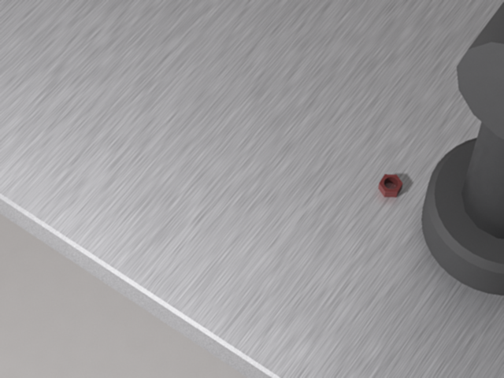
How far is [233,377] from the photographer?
146.4 centimetres

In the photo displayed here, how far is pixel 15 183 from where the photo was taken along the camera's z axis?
2.496ft

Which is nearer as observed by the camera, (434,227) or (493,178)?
(493,178)

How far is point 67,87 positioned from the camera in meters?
0.80

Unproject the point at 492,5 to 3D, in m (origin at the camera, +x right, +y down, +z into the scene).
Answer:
(0.165, -0.125, 0.833)

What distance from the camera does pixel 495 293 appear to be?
71.3 cm

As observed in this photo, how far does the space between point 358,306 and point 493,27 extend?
0.21 metres

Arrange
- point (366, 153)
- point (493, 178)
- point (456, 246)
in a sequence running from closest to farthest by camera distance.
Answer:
1. point (493, 178)
2. point (456, 246)
3. point (366, 153)

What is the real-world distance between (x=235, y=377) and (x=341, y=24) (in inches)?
28.65

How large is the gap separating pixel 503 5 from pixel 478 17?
0.831 feet

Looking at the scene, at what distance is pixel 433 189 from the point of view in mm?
716

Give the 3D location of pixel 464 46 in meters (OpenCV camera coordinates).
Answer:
(0.142, -0.096, 0.815)

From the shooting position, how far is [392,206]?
751 mm

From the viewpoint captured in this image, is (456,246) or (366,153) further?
(366,153)

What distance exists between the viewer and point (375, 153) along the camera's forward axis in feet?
2.53

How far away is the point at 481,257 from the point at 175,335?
84.4 cm

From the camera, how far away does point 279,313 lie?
714 millimetres
